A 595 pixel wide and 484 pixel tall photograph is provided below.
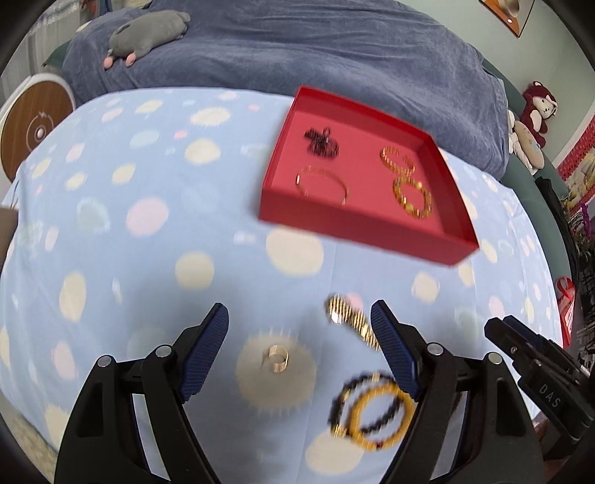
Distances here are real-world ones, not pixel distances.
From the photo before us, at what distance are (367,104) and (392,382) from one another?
33.34 inches

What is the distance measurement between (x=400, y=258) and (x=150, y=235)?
0.826 ft

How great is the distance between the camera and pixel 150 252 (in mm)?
173

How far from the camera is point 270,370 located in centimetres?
15.0

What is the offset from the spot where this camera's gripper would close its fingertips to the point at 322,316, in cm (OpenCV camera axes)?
(2.1, 2.6, 5.0)

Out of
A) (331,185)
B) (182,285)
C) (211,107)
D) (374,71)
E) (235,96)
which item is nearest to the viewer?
(182,285)

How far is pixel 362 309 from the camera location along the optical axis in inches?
7.52

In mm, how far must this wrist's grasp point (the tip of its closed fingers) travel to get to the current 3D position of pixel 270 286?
58

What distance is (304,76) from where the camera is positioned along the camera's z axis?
2.104 feet

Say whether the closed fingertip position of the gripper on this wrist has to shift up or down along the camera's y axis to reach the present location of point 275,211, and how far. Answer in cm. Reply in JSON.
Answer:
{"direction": "up", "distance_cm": 6.2}

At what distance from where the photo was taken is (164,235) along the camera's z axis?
0.18m

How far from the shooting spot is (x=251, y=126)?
11.52 inches

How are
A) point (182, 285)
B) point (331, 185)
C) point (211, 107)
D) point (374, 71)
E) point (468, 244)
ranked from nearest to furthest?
point (182, 285)
point (468, 244)
point (331, 185)
point (211, 107)
point (374, 71)

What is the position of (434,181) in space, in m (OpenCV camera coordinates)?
(0.213, -0.094, 0.303)

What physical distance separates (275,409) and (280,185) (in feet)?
0.69

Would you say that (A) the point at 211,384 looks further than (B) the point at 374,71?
No

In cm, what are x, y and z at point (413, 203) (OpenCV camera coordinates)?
(15.7, -5.2, 28.0)

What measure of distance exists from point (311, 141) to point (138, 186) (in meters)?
0.23

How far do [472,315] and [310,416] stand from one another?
0.22 meters

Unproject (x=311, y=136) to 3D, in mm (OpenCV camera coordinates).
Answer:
(18, -146, 293)

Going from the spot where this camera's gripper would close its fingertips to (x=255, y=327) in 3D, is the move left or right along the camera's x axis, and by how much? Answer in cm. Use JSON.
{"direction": "left", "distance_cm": 3.2}

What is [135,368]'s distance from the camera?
0.201ft

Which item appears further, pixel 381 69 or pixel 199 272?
pixel 381 69

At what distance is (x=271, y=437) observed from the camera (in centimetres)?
12.2

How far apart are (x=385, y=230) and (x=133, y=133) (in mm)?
358

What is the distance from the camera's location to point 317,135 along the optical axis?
0.29 metres

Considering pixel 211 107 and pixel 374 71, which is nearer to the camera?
pixel 211 107
